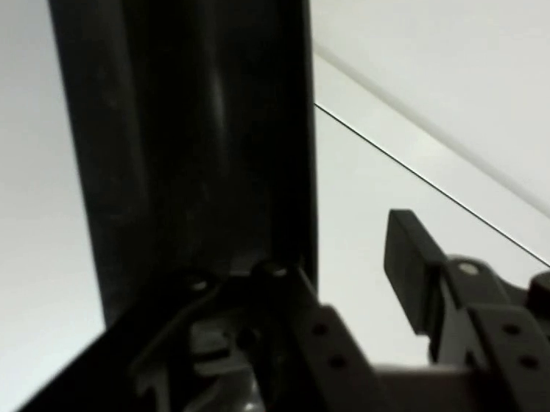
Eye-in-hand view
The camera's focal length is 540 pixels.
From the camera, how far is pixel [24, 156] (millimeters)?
632mm

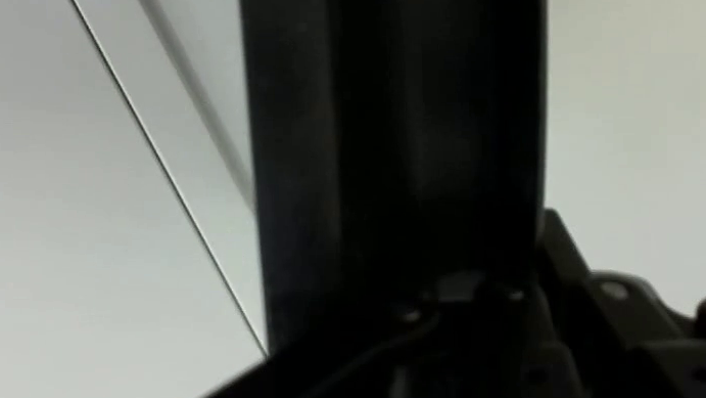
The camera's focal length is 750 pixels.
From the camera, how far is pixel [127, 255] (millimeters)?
659mm

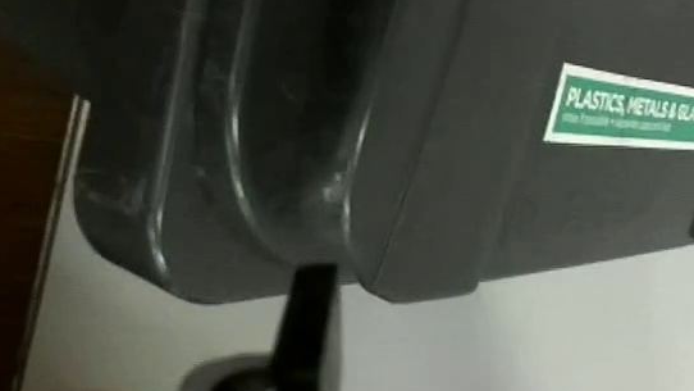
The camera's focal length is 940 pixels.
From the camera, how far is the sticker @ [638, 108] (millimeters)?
417mm

